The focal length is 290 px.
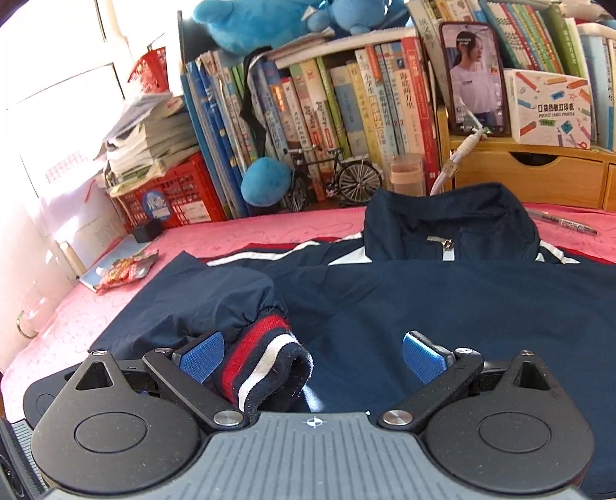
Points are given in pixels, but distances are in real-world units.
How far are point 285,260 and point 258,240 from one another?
0.121m

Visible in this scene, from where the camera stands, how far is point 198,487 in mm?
35

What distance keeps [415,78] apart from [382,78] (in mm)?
61

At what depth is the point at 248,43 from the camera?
1.062 feet

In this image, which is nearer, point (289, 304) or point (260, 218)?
point (289, 304)

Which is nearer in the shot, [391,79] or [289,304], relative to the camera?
[289,304]

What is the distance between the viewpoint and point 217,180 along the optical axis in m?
0.459

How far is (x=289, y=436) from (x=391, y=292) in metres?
0.190

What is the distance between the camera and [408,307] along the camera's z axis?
0.714ft

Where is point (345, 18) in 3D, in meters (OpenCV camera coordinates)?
(0.041, -0.328, 0.277)

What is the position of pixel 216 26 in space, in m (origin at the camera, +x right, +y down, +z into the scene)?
(-0.144, -0.350, 0.295)

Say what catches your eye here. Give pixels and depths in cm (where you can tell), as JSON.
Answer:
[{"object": "pink tablecloth", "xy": [270, 231], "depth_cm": 42.9}, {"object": "red crate", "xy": [173, 196], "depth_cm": 50.6}, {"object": "navy jacket", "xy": [462, 308], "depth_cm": 20.3}, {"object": "pen", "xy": [562, 223]}, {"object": "cuff", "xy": [266, 358], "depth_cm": 16.8}, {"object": "glass", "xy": [33, 312]}]

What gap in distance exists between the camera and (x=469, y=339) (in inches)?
7.37

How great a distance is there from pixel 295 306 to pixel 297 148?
28.3 centimetres

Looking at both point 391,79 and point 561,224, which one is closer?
point 561,224

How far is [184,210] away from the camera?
517mm

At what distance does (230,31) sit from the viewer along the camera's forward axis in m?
0.303

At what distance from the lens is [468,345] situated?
0.184 meters
